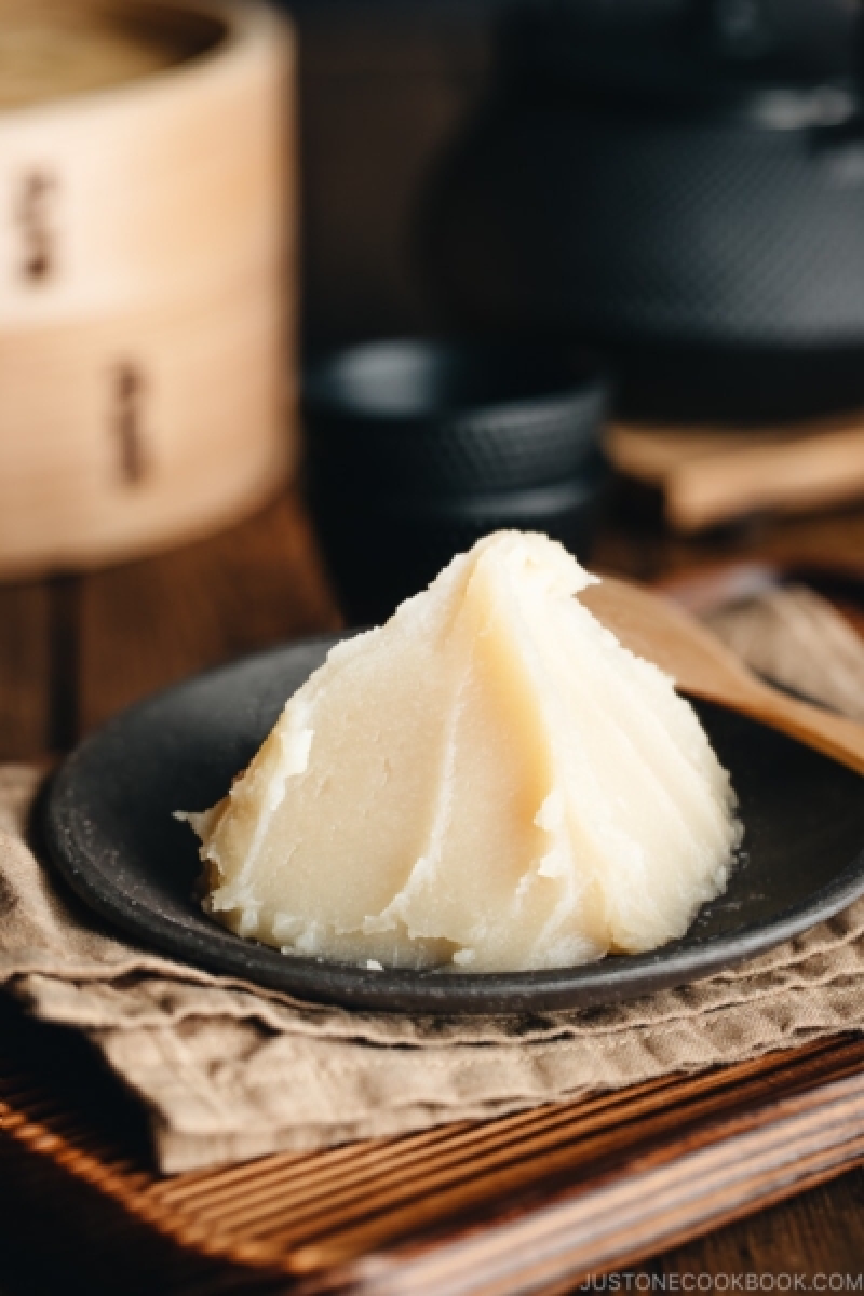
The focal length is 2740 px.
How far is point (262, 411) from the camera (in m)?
0.84
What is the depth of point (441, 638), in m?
0.54
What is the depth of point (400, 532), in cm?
69.4
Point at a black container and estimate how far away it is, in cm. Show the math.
Position in the image: (446, 459)
Edges: (309, 504), (605, 402)
Span in pixels = √((605 − 309)² + (504 − 402)²) = 313 px
Real span ≈ 8.0 cm
Distance = focal length × real span ÷ span in pixels = 2740 × 8.0 ÷ 313 = 70.0 cm
